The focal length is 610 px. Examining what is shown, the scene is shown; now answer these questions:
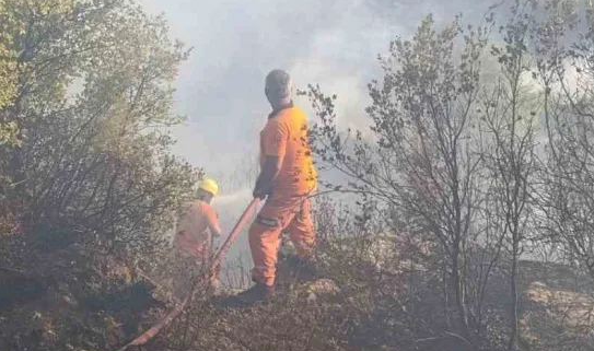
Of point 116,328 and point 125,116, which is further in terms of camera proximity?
point 125,116

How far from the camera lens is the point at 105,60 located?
23.4ft

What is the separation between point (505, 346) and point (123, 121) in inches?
179

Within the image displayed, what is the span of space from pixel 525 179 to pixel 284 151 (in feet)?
7.15

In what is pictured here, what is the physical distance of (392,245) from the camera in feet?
22.6

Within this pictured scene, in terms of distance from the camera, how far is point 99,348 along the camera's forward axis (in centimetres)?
470

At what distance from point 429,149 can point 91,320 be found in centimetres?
328

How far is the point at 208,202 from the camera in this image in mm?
7846

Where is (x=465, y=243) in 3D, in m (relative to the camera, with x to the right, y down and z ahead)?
(1.38, 0.56, 5.64)

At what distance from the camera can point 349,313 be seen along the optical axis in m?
5.93

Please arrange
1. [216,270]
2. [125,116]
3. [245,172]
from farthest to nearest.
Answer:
[245,172] > [125,116] > [216,270]

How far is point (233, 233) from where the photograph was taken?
248 inches

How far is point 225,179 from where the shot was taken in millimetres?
31034

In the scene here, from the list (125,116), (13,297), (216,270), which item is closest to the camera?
(13,297)

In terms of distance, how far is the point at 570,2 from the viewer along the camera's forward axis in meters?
5.41

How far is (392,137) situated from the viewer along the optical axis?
5498 millimetres

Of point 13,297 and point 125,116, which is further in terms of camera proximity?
point 125,116

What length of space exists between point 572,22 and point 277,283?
3687 millimetres

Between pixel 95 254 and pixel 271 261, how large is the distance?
185 cm

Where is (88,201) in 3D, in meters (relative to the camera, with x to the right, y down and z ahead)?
(-2.37, 0.31, 6.69)

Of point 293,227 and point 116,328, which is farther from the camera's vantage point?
point 293,227

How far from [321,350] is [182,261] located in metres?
2.79

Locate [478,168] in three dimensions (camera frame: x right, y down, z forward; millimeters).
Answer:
(1529, -77, 5736)
